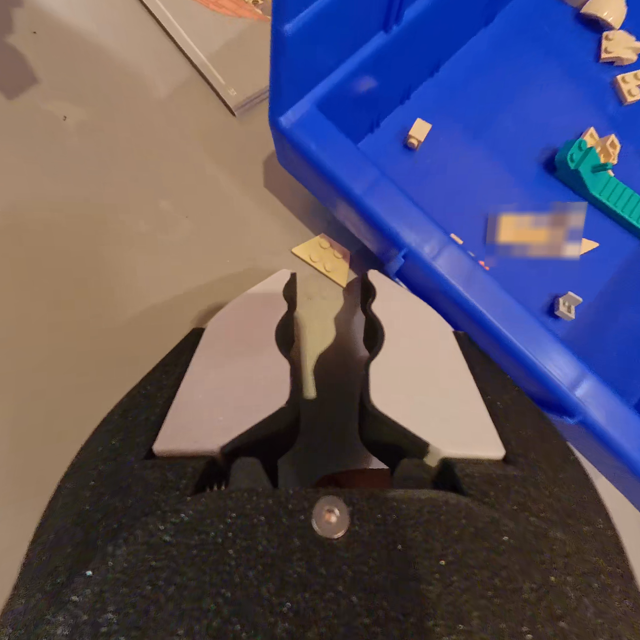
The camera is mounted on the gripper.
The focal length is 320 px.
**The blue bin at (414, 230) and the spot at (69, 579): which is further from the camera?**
Ranking the blue bin at (414, 230) and the spot at (69, 579) by depth, the farther comes out as the blue bin at (414, 230).

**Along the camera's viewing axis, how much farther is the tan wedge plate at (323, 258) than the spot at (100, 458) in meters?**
Along the optical axis, the tan wedge plate at (323, 258) is offset behind the spot at (100, 458) by 0.087 metres.

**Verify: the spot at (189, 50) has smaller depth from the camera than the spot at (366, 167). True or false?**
false

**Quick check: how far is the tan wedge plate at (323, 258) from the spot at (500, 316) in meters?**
The direct distance between the tan wedge plate at (323, 258) and the spot at (500, 316) works out to 0.080 metres.

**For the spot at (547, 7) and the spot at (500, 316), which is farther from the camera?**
Comparing the spot at (500, 316) and the spot at (547, 7), the more distant object is the spot at (547, 7).

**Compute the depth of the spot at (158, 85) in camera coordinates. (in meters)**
The spot at (158, 85) sits 0.154 metres from the camera.

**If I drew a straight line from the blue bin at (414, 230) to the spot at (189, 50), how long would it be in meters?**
Going straight from the blue bin at (414, 230) to the spot at (189, 50) covers 0.152 metres.

